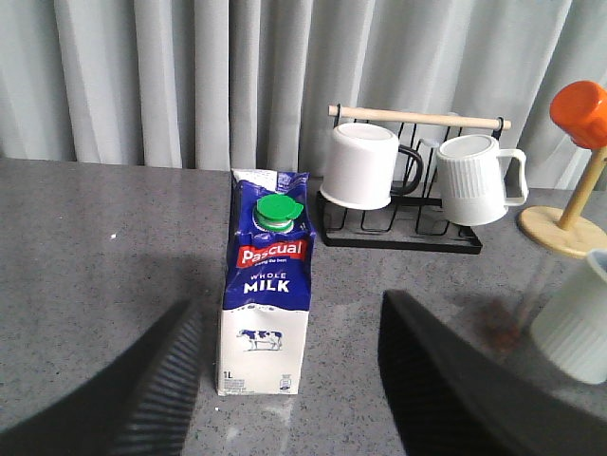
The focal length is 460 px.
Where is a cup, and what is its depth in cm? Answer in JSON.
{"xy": [470, 182], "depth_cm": 58.8}
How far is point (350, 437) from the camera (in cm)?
40.8
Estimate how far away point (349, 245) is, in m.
0.648
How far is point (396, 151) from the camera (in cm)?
58.1
